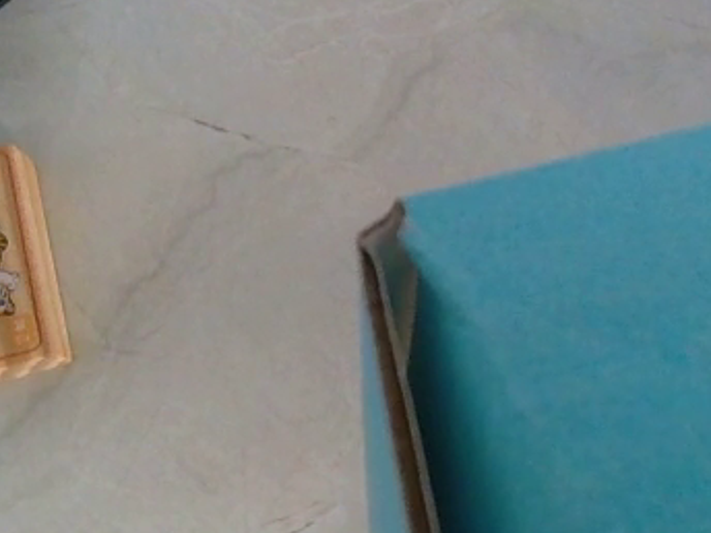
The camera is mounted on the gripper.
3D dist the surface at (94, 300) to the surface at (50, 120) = 55mm
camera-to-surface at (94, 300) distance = 228mm
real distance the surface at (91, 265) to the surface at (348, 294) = 72mm
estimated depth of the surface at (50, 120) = 242mm
